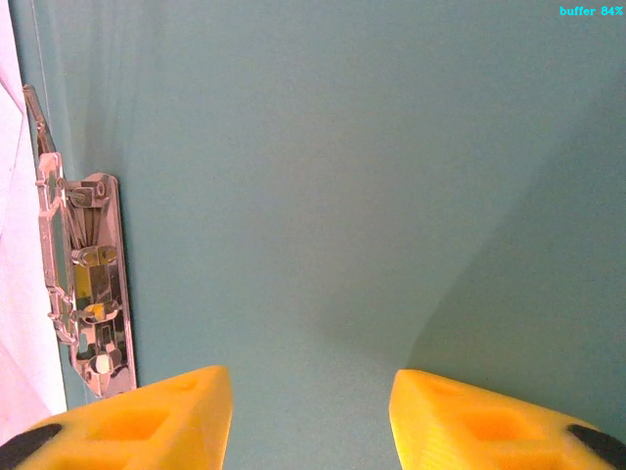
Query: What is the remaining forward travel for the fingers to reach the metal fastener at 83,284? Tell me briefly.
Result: Around 2.2 inches to go.
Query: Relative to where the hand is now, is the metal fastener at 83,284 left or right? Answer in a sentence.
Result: Pretty sure it's left.
